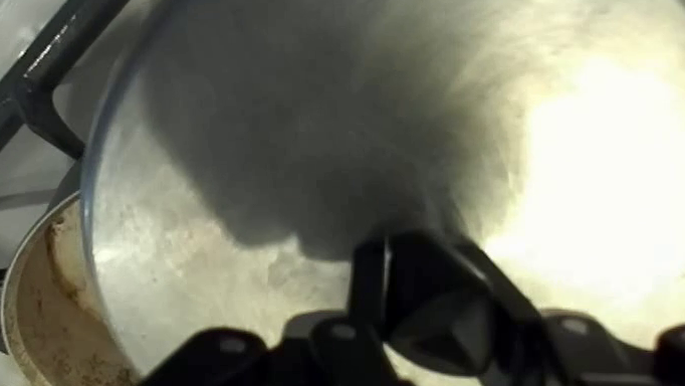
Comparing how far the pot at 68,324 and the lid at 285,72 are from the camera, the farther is the pot.
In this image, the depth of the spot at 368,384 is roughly 10.4 cm.
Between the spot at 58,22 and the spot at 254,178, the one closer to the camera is the spot at 254,178.
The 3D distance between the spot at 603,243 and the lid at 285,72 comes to 8.5 cm.
